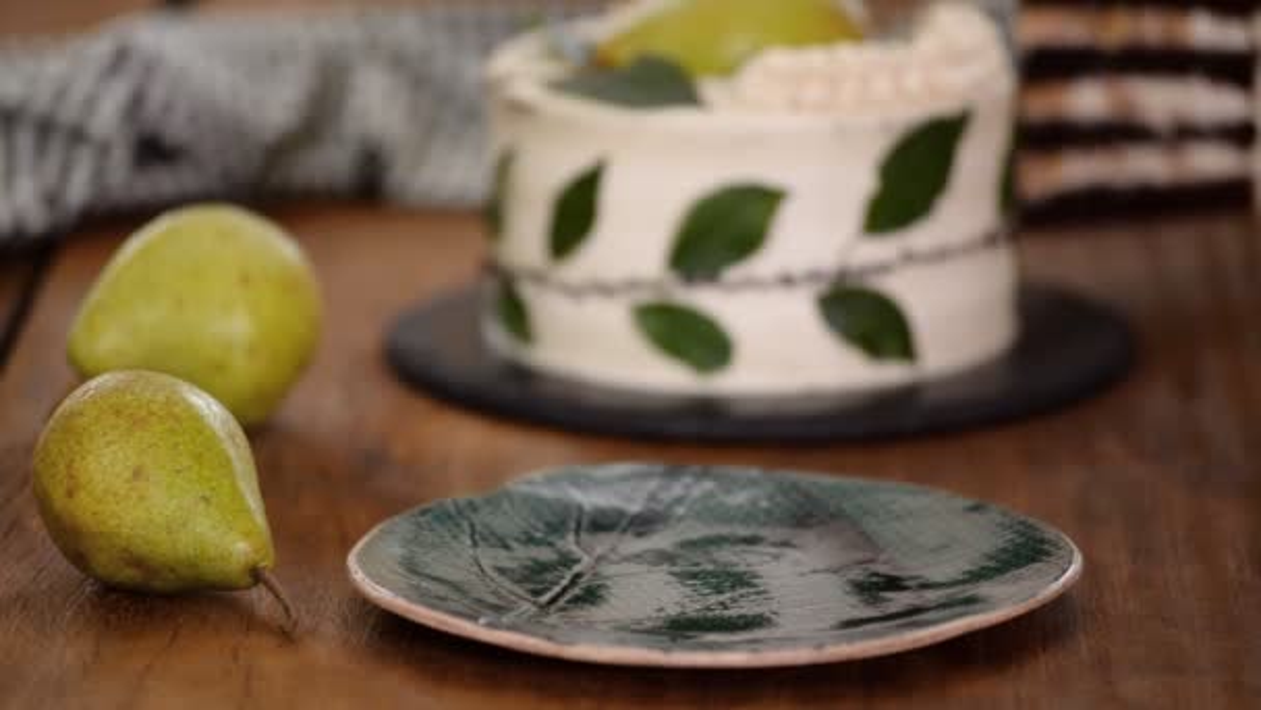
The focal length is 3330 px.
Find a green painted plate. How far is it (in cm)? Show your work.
Location: (708, 563)
Edge pixels: (353, 563), (1075, 569)
Apparent size = √((1075 - 353)² + (569 - 563)²) = 722 px
Real size ≈ 19.6 cm
Distance from the camera = focal length · real size / apparent size = 3330 · 19.6 / 722 = 90.4 cm
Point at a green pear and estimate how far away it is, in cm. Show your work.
Location: (204, 308)
Edge pixels: (83, 304), (320, 312)
Apparent size = √((320 - 83)² + (312 - 304)²) = 237 px
Real size ≈ 7.5 cm
Distance from the camera = focal length · real size / apparent size = 3330 · 7.5 / 237 = 105.4 cm
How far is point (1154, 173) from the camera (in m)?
1.373
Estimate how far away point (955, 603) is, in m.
0.871
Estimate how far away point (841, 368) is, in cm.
109.3
